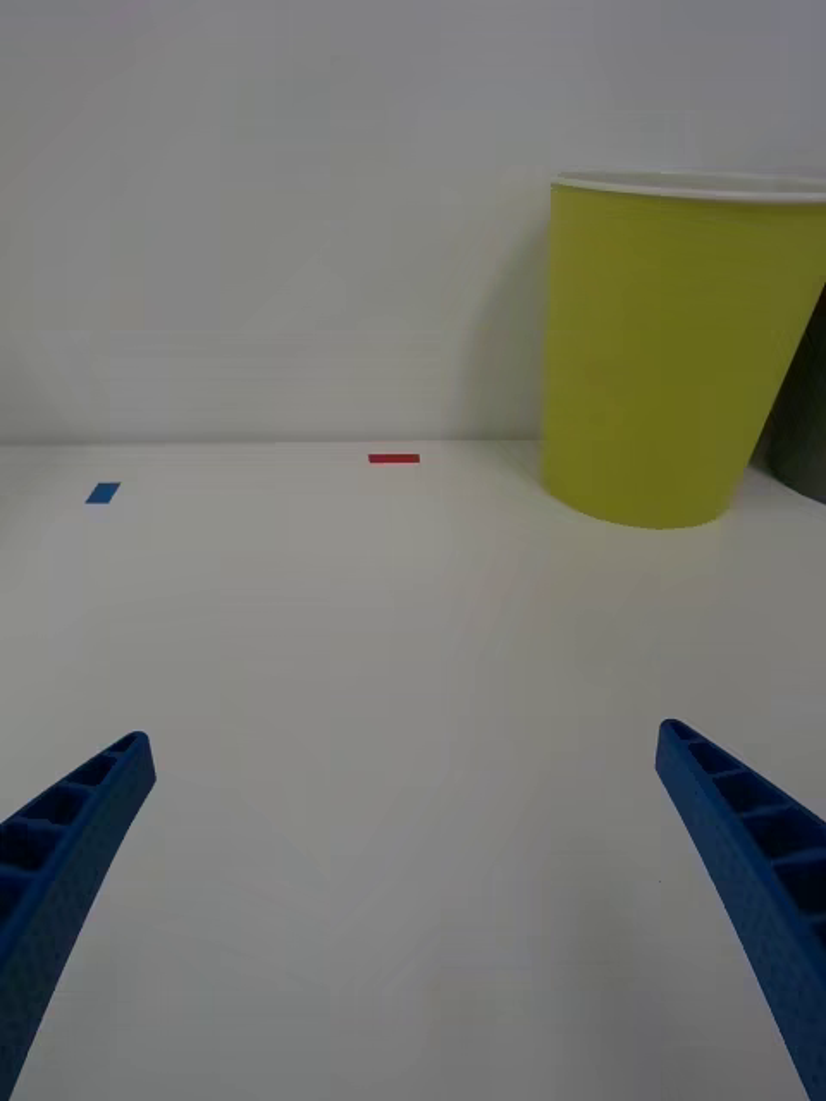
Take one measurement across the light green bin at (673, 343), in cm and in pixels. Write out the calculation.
Actual size ≈ 17.0 cm
Opposite edges: (545, 351), (794, 357)
Apparent size = √((794 - 545)² + (357 - 351)²) = 249 px
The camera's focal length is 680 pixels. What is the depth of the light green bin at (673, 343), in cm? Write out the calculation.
Depth = focal length · actual size / apparent size = 680 · 17.0 / 249 = 46.4 cm
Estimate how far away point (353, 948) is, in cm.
24.1
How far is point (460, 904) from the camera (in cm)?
25.6
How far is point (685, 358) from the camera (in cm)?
43.3
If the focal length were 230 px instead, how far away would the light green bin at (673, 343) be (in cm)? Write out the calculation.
Depth = focal length · actual size / apparent size = 230 · 17.0 / 249 = 15.7 cm
